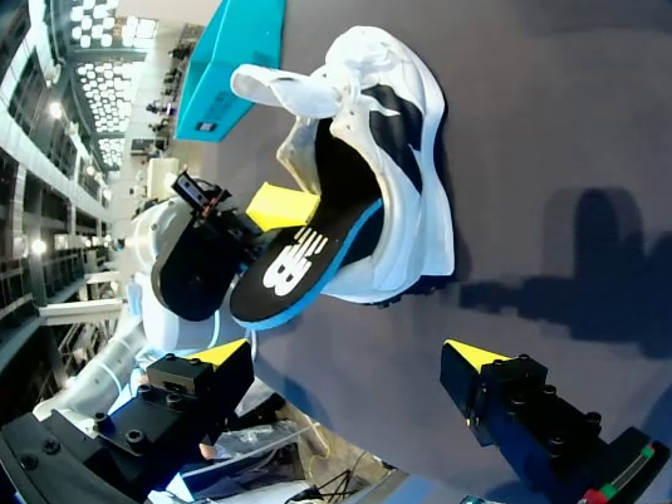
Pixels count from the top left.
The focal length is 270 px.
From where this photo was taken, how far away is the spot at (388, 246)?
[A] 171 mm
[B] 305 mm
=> [A] 171 mm
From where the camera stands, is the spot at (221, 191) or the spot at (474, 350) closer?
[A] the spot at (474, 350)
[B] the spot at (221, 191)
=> [A] the spot at (474, 350)
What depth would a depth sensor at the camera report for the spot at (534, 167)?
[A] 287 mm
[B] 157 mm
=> [B] 157 mm
